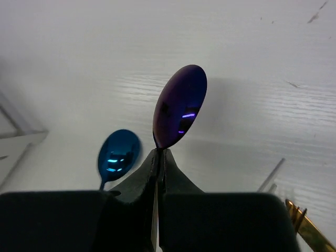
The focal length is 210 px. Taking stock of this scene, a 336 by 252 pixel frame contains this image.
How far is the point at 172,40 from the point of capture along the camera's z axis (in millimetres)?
192

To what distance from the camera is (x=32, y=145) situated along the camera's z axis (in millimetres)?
256

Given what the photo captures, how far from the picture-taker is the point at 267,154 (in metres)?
0.179

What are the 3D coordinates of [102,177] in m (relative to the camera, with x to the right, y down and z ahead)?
(-0.068, 0.051, 0.212)

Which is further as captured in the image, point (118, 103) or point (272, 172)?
point (118, 103)

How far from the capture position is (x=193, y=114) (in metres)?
0.119

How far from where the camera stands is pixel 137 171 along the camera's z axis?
10.2cm

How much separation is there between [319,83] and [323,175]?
74 millimetres

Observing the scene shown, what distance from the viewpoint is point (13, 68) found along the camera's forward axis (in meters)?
0.251

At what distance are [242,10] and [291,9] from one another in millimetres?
37

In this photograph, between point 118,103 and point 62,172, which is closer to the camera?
point 118,103

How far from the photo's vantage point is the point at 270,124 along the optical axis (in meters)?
0.176

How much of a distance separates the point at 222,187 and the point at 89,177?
148 millimetres

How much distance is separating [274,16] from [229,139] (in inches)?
4.24

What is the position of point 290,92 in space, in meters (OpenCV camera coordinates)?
(0.099, -0.029, 0.169)

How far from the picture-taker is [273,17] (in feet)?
0.547

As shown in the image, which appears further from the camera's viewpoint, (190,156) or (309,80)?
(190,156)
